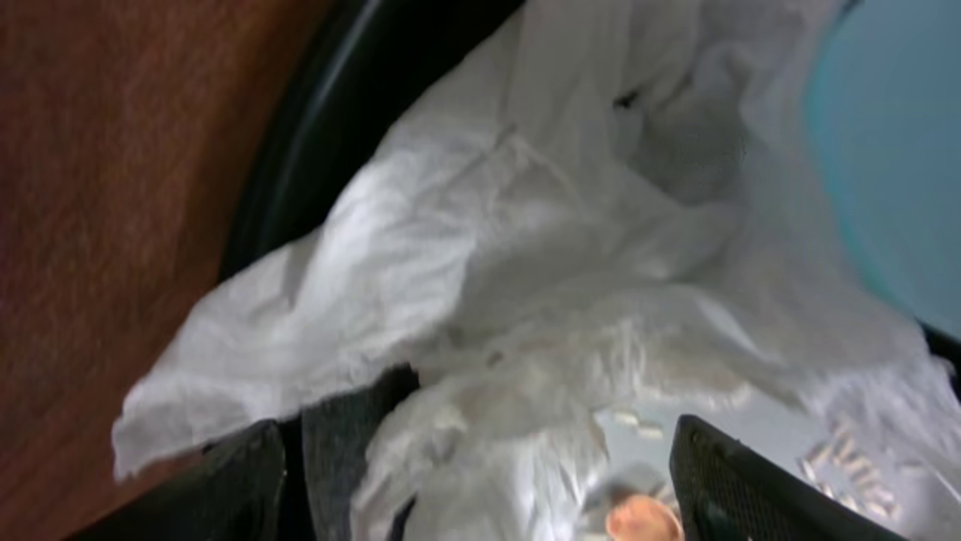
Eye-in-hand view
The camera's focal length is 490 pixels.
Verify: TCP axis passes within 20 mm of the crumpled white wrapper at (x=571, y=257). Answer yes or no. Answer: No
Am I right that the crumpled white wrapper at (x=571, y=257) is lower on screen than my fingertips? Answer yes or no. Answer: No
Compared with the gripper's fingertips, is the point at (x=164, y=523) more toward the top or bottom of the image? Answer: Bottom
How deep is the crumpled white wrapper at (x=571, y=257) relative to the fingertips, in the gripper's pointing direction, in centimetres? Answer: 2.7 cm
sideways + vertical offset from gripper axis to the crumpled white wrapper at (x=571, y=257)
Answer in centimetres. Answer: Right by 2.1 cm / up by 2.8 cm
